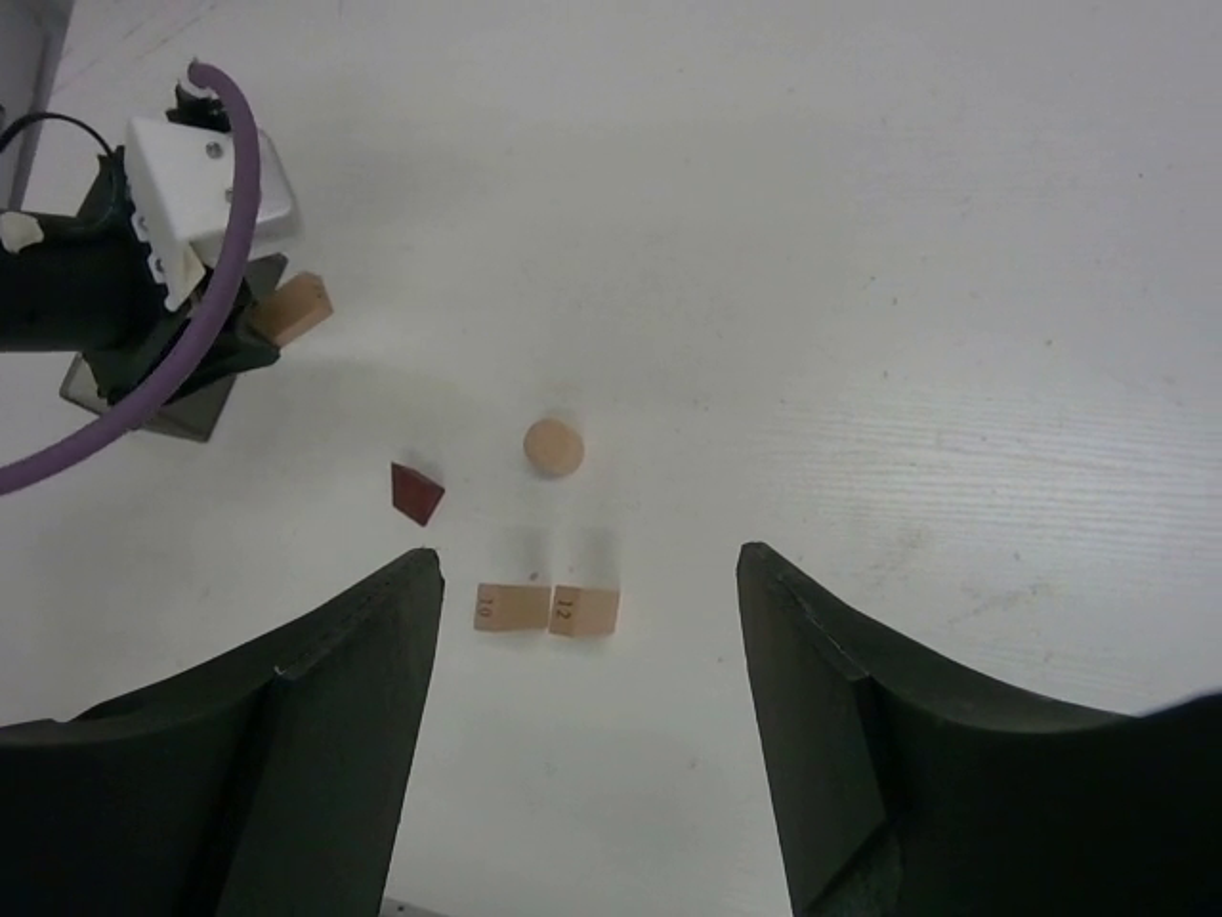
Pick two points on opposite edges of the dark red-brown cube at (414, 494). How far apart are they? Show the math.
Actual size ≈ 3.3 cm
Endpoints: (392, 480), (433, 507)
Size in pixels = sqrt((433 - 392)^2 + (507 - 480)^2) = 49 px
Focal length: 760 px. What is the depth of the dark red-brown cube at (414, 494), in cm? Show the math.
Distance from the camera = focal length * actual size / size in pixels = 760 * 3.3 / 49 = 51.2 cm
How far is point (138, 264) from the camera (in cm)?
31.2
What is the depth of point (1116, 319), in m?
0.405
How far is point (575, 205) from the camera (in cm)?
50.6
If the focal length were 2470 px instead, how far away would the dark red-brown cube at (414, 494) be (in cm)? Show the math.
Distance from the camera = focal length * actual size / size in pixels = 2470 * 3.3 / 49 = 166.3 cm
